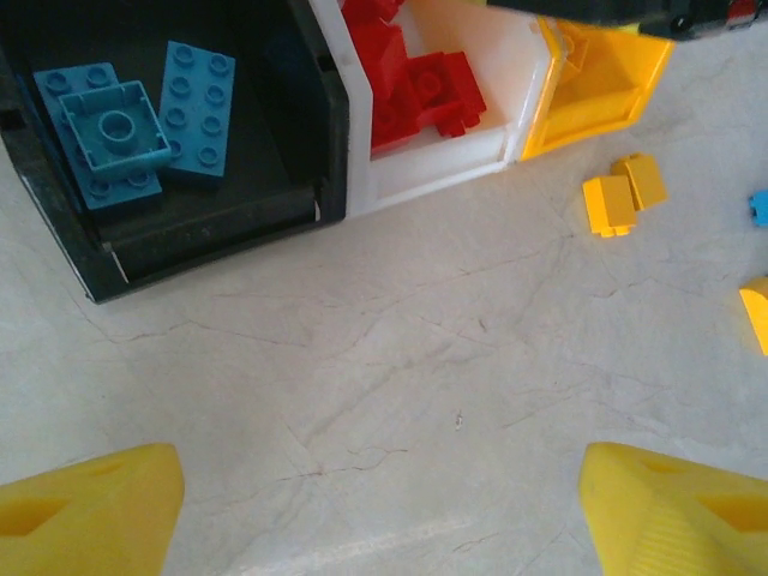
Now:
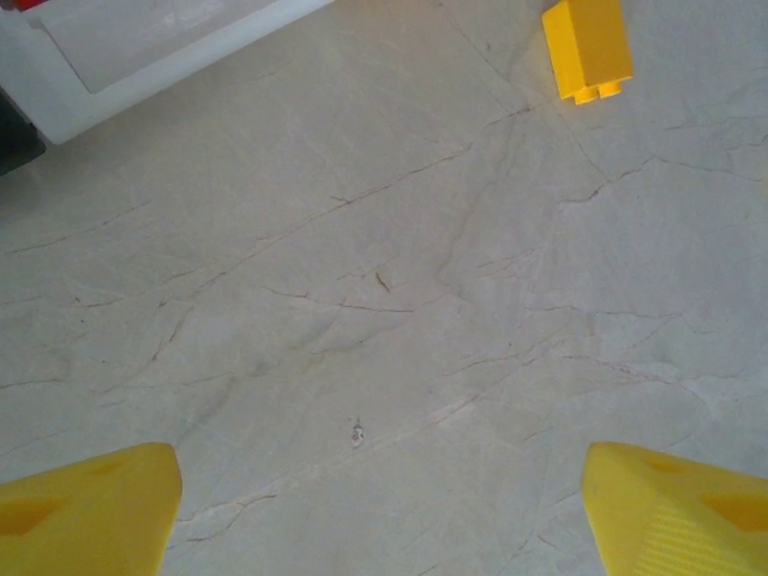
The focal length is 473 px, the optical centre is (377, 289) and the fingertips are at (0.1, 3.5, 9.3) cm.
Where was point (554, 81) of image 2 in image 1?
[588, 221]
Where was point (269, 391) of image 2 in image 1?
[412, 379]
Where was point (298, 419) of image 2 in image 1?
[426, 402]
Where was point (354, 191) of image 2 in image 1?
[472, 267]
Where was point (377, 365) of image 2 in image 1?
[474, 377]
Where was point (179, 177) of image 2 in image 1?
[383, 243]
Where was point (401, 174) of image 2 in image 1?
[498, 262]
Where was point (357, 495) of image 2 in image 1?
[454, 464]
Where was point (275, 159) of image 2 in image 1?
[432, 242]
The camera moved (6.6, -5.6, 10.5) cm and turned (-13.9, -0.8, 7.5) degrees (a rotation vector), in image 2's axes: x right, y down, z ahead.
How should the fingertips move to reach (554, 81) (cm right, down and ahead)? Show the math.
Same point in image 1: (588, 221)
Lens distortion: small
With the camera's turn undone = (588, 221) rotated by (13.9, 0.8, -7.5) degrees = (593, 66)
Disparity in x = 593 − 554 = 39 px
Pixels from centre = 593 − 377 = 216 px
Depth = (focal length × move right − pixels from centre × move ahead) ÷ disparity = (473 × 6.6 − 216 × 10.5) ÷ 39 = (3121.8 − 2268) ÷ 39 = 853.8 ÷ 39 = 21.9 cm
Right of the camera ≈ 8.3 cm
Down from the camera ≈ -9.7 cm
Offset = (right, down, depth) − fingertips = (8.3, -9.7, 21.9) − (0.1, 3.5, 9.3) = (8.2, -13.2, 12.6) cm
Would closing now pinch that exact spot? no
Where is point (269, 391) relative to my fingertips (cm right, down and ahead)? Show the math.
Same point in image 1: (412, 379)
Lens distortion: small
With the camera's turn undone = (412, 379) rotated by (13.9, 0.8, -7.5) degrees = (422, 258)
Disparity in x = 422 − 269 = 153 px
Pixels from centre = 422 − 377 = 45 px
Depth = (focal length × move right − pixels from centre × move ahead) ÷ disparity = (473 × 6.6 − 45 × 10.5) ÷ 153 = (3121.8 − 472.5) ÷ 153 = 2649.3 ÷ 153 = 17.3 cm
Right of the camera = (x − centre x) × depth ÷ focal length = (269 − 377) × 17.3 ÷ 473 = -4.0 cm
Down from the camera = (y − centre y) × depth ÷ focal length = (391 − 289) × 17.3 ÷ 473 = 3.7 cm
Offset = (right, down, depth) − fingertips = (-4.0, 3.7, 17.3) − (0.1, 3.5, 9.3) = (-4.1, 0.2, 8.0) cm
Would closing now pinch that exact spot? no
